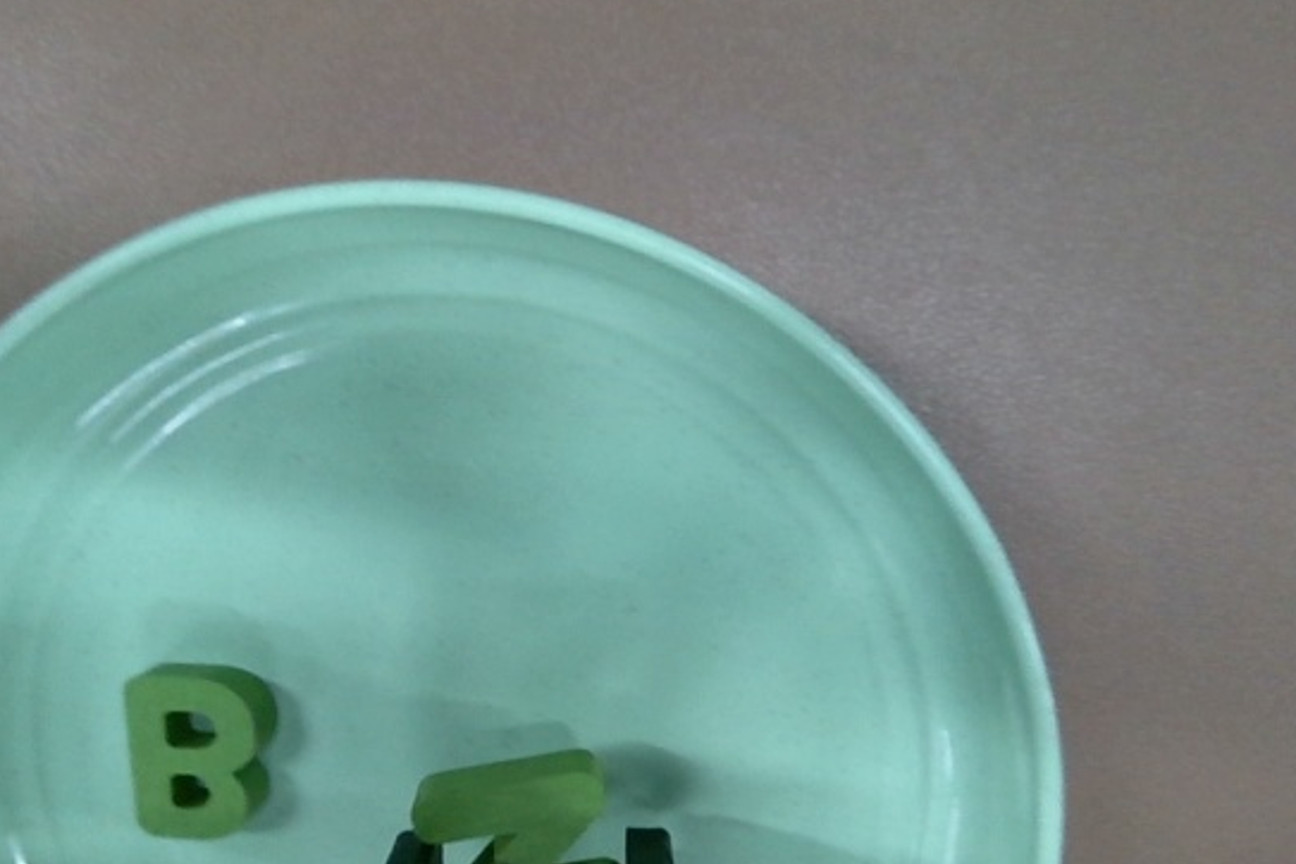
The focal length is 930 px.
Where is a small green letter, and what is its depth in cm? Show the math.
Pixel: (201, 719)
Endpoints: (200, 667), (200, 836)
Size in pixels = 836 - 667 = 169 px
Actual size ≈ 3.1 cm
Depth = focal length × actual size / size in pixels = 930 × 3.1 / 169 = 17.1 cm
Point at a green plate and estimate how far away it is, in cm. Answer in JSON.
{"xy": [468, 461], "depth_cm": 15.5}
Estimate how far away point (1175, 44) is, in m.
0.138
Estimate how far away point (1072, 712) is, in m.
0.158
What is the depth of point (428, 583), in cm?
15.9
